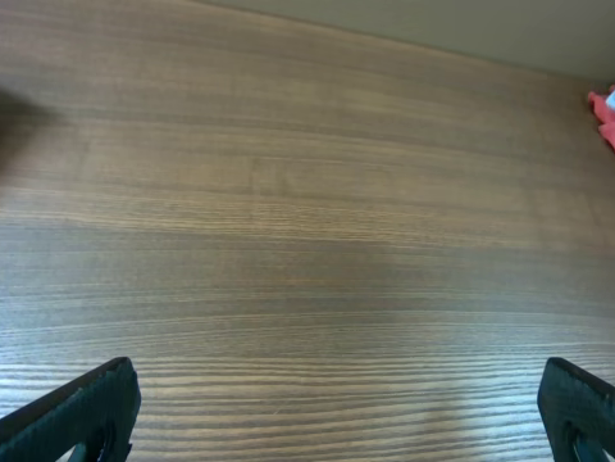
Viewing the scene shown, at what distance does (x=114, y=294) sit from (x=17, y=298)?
0.227 ft

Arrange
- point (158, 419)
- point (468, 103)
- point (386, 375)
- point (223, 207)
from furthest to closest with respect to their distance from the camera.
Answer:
point (468, 103) → point (223, 207) → point (386, 375) → point (158, 419)

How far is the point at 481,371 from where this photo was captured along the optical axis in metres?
0.393

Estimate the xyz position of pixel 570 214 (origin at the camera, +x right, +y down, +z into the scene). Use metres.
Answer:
(0.364, -0.022, 0.542)

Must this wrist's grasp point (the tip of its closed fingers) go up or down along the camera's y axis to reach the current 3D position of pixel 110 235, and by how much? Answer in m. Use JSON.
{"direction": "up", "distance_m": 0.030}

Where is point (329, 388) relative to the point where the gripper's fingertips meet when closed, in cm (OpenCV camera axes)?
(1.3, 10.1, 26.2)

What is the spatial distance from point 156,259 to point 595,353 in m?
0.470

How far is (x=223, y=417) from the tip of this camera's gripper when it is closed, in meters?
0.269

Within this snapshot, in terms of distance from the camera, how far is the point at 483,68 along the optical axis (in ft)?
2.249

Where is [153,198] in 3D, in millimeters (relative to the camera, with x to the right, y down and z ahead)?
(-150, -32, 420)

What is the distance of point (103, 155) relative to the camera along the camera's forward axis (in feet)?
1.424

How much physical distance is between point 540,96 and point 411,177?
1.181 feet

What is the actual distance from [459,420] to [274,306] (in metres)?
0.197

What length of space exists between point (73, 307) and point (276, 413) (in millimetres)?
185

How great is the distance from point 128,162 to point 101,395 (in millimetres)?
392

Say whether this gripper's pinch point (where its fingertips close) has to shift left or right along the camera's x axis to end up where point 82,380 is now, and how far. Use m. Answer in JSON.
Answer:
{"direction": "left", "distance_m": 0.051}

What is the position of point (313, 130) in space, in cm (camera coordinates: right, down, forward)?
(0.8, -12.5, 51.7)

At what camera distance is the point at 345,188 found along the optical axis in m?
0.479

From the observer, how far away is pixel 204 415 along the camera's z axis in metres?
0.328

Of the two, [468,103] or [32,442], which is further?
[468,103]

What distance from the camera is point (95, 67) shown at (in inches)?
19.47

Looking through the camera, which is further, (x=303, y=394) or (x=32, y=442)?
(x=303, y=394)

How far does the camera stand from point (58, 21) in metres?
0.521

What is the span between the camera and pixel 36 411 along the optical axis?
71 millimetres

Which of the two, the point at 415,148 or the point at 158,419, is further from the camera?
the point at 415,148

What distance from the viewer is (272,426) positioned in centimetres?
33.2

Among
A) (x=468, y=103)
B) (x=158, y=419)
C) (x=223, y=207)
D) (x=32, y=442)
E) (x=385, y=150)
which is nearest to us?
(x=32, y=442)
